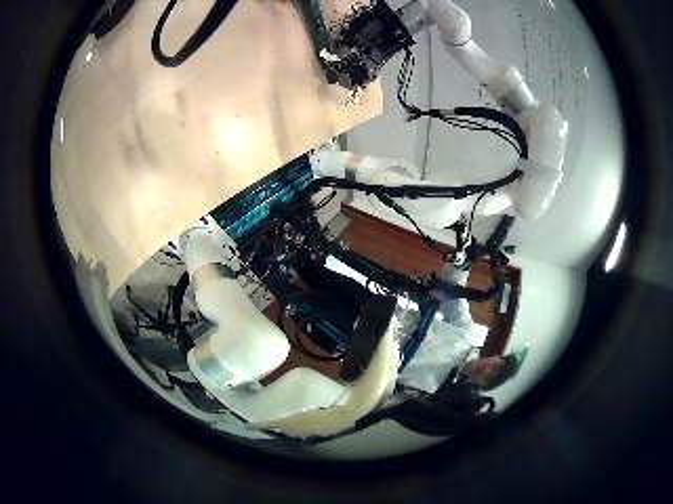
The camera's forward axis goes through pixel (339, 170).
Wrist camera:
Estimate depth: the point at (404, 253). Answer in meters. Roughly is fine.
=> Approx. 1.38 meters.
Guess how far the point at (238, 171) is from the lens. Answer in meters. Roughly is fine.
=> Approx. 0.30 meters.
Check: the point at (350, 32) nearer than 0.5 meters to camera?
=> Yep.
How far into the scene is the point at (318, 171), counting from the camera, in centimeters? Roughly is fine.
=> Approx. 53 centimeters.
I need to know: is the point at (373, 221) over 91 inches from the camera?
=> Nope.
